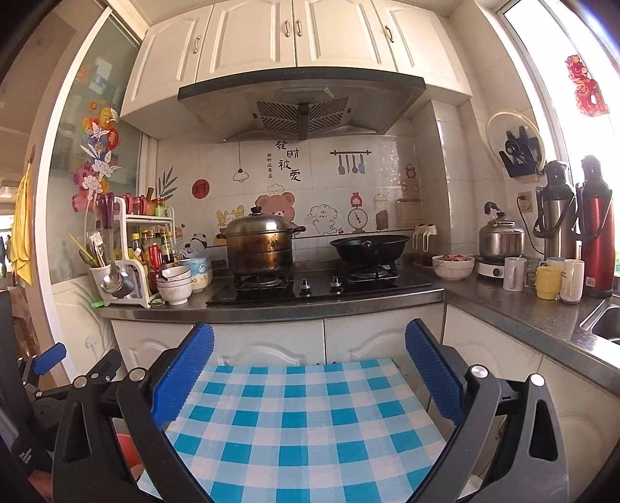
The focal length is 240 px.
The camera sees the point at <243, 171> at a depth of 112.7 centimetres.
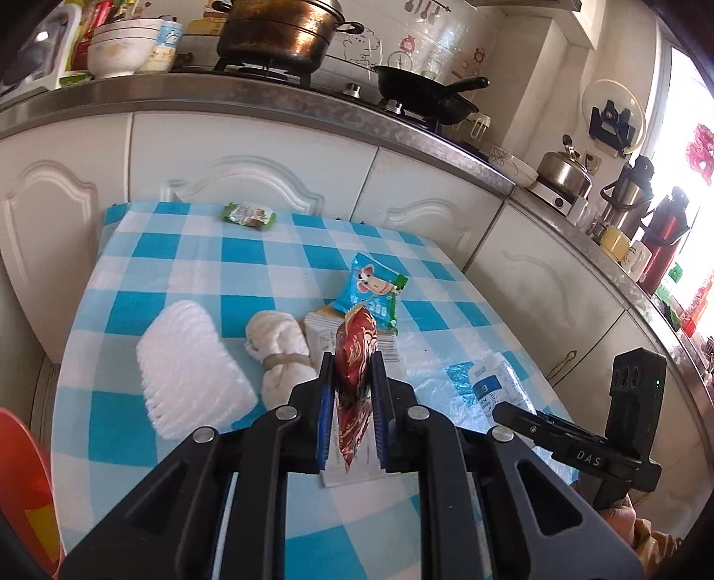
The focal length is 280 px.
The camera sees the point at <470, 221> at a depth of 63.7 centimetres.
